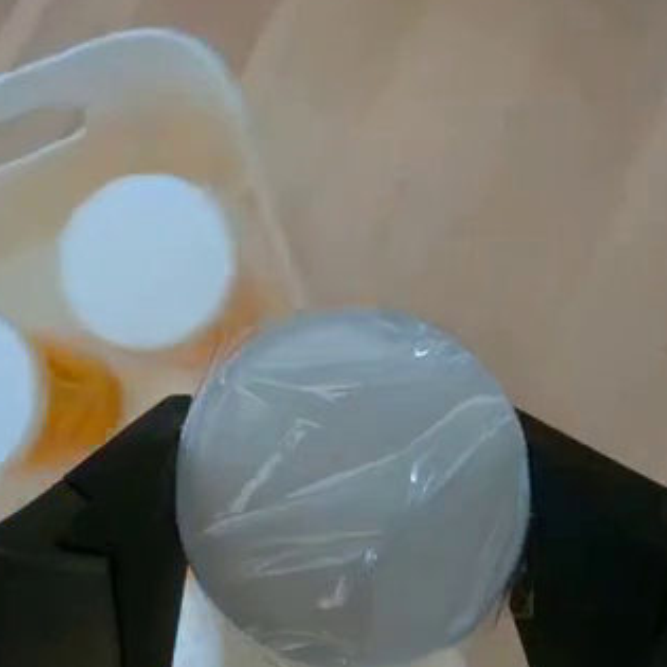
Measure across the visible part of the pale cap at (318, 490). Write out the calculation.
True span ≈ 4.4 cm
Endpoints: (178, 490), (528, 490)
Apparent span = 528 − 178 = 350 px
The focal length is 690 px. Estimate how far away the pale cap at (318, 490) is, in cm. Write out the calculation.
Depth = focal length × true span ÷ apparent span = 690 × 4.4 ÷ 350 = 8.7 cm
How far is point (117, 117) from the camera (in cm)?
19.3
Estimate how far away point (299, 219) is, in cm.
24.2
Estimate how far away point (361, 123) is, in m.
0.246
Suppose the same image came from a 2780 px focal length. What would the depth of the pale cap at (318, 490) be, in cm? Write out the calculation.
Depth = focal length × true span ÷ apparent span = 2780 × 4.4 ÷ 350 = 34.9 cm
